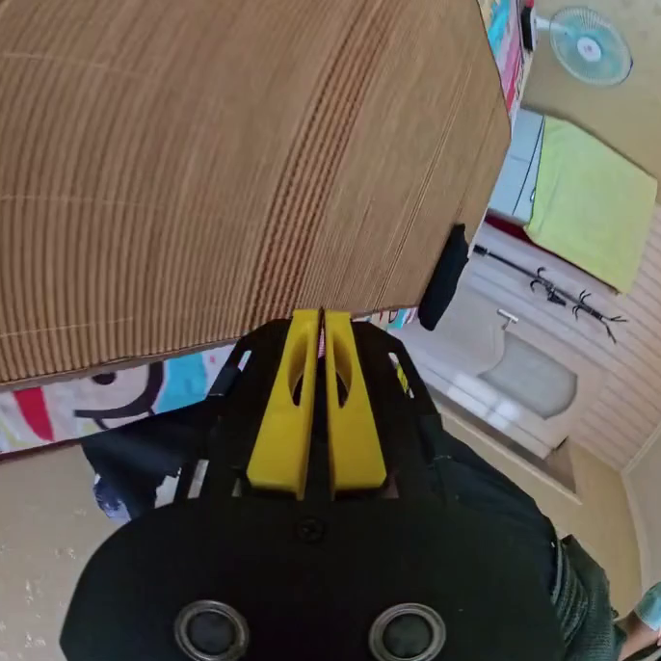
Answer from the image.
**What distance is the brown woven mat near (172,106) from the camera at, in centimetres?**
Around 13.6 cm

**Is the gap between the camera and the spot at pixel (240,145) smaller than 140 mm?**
No

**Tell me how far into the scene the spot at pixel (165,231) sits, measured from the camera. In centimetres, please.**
Around 19.0 cm

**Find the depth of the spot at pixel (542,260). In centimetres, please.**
Around 169.6 cm

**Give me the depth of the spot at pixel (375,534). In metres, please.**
Around 0.047 m

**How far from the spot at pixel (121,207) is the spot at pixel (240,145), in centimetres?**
Around 11.6 cm

